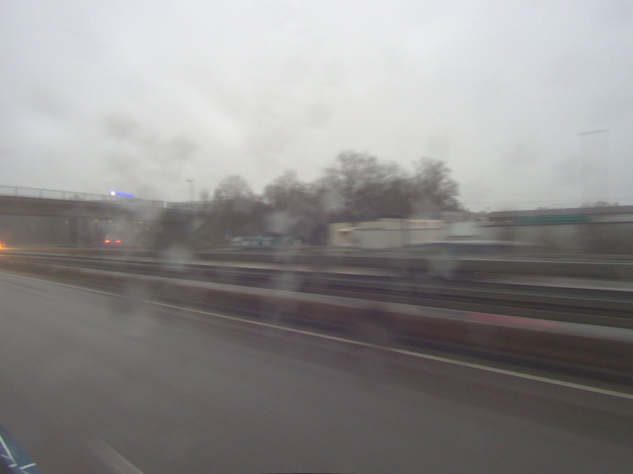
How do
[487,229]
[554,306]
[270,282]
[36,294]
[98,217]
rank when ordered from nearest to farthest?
[554,306], [270,282], [36,294], [487,229], [98,217]

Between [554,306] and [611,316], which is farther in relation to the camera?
[554,306]

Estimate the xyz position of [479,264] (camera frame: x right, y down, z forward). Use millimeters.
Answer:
(2349, 392, 5749)

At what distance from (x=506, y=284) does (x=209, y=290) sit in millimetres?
7785

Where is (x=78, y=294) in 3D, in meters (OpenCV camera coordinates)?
(-6.83, 1.61, 11.20)

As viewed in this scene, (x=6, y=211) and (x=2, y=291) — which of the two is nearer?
(x=2, y=291)

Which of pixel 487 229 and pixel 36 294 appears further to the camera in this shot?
pixel 487 229

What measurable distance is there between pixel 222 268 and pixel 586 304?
7566 mm

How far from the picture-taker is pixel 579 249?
5.08m

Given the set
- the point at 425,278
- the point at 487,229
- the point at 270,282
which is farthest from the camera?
the point at 487,229

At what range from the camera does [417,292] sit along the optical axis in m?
6.21

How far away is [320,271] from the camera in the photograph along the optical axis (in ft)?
26.9

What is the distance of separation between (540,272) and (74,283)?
48.1 ft

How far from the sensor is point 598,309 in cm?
472

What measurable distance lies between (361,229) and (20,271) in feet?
82.6

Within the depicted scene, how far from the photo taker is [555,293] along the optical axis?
507 centimetres

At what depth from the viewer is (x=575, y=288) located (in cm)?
546

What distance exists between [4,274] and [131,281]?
1021cm

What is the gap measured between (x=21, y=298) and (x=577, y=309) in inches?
487

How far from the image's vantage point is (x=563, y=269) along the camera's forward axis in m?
5.11

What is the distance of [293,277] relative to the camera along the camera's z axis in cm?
798

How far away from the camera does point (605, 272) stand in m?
4.87

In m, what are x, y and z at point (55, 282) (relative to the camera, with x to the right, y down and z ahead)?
(-9.69, 1.65, 14.45)
